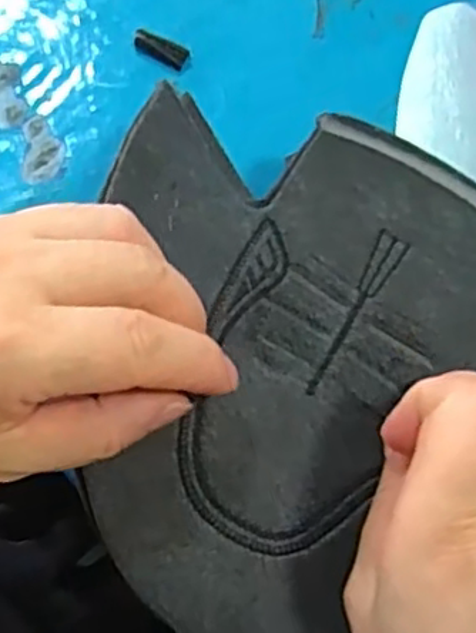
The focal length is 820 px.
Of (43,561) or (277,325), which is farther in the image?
(43,561)

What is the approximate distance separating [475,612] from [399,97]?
9.20 inches

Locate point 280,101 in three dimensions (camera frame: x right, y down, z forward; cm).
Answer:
(1.9, -9.7, 36.9)

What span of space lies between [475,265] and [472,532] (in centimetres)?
11.3

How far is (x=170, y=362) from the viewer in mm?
227

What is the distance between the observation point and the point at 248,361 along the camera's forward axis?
282mm

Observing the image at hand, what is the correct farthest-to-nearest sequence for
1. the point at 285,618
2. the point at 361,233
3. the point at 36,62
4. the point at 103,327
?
the point at 36,62
the point at 361,233
the point at 285,618
the point at 103,327

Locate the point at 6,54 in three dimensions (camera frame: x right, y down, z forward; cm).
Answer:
(-10.6, -12.0, 36.2)

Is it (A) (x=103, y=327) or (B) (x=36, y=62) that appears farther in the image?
(B) (x=36, y=62)

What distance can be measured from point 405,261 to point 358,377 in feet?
0.15

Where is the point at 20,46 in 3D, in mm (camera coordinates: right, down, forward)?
(-100, -124, 364)

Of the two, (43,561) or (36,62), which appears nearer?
(36,62)

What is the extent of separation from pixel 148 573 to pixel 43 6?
25.7 cm

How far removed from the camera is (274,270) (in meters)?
0.29

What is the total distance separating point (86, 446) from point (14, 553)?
0.801 ft

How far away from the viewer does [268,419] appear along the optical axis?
0.917 ft

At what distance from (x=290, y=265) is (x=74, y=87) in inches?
5.68

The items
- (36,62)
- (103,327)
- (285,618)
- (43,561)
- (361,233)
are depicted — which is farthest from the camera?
(43,561)

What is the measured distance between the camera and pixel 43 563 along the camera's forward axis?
459mm

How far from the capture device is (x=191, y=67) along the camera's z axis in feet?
1.21

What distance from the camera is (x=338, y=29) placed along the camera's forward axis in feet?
1.24

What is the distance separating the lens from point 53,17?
1.206 feet

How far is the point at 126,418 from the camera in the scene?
0.24 meters
